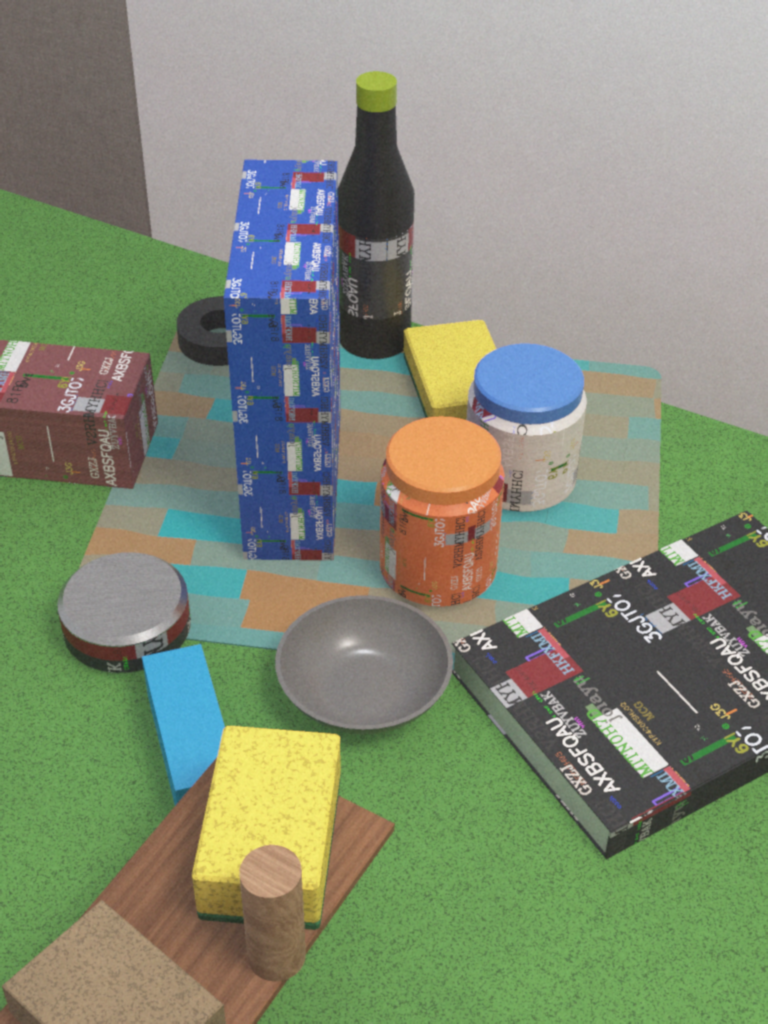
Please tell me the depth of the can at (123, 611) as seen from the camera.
About 99 cm.
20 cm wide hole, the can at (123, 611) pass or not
Yep.
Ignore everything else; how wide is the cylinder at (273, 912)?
About 3 cm.
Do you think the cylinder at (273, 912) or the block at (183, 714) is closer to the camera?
The cylinder.
